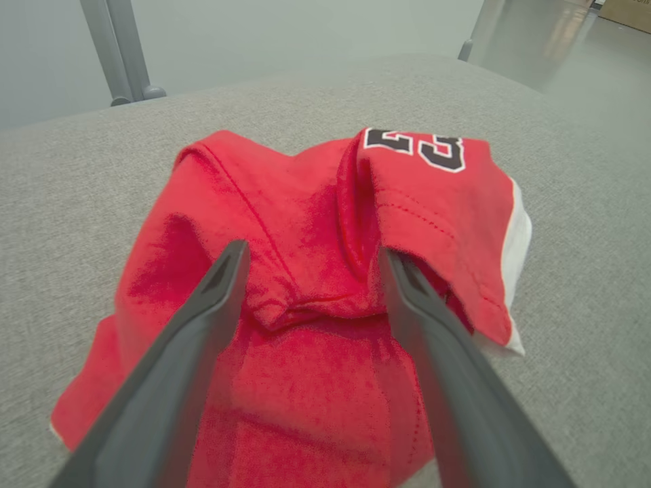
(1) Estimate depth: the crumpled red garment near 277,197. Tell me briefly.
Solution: The depth is 11.4 cm.
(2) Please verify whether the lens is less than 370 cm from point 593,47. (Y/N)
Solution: Y.
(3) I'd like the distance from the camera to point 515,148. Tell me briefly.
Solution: Depth: 31.3 cm.
